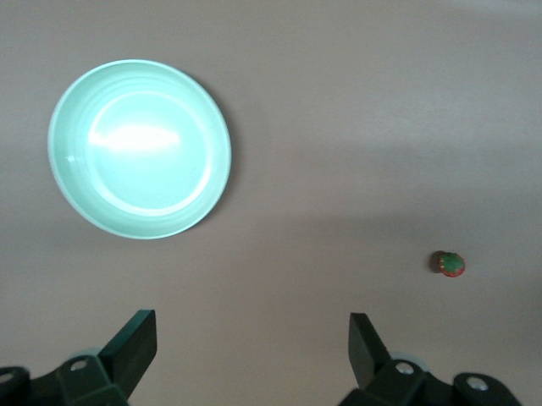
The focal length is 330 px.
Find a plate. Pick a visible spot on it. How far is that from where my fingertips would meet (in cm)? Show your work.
Where the fingertips would meet: pixel (253, 330), depth ~ 16.4 cm
Plate: pixel (140, 150), depth ~ 38.5 cm
Forward = object depth - fingertip depth = 38.5 - 16.4 = 22.1 cm
Right of the fingertips ~ -14.7 cm
Down from the fingertips ~ -12.9 cm
Distance = sqrt(forward**2 + right**2 + down**2) = sqrt(22.1**2 + (-14.7)**2 + (-12.9)**2) = 29.5 cm
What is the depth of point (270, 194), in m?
0.41
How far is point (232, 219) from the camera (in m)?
0.41
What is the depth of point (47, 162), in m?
0.39
